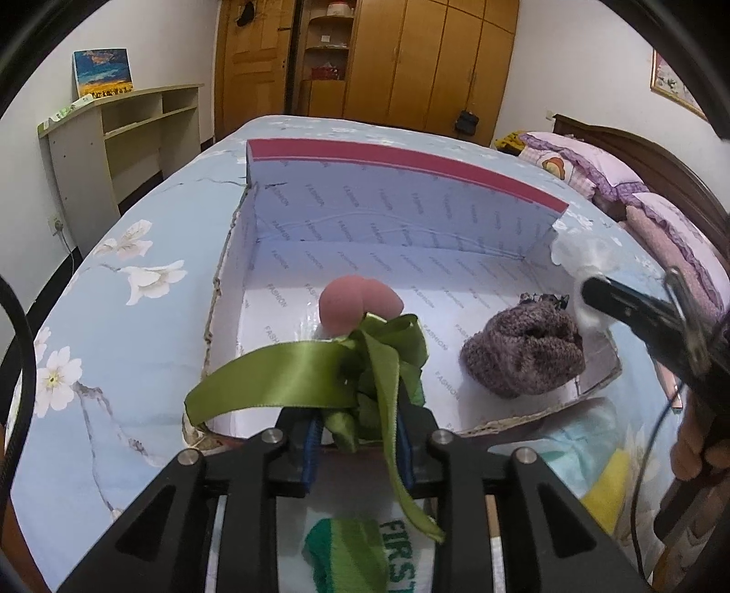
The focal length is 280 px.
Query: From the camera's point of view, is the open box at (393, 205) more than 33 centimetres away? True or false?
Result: false
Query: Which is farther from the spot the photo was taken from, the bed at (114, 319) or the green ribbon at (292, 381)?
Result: the bed
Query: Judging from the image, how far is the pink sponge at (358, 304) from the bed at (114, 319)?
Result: ~18.0 centimetres
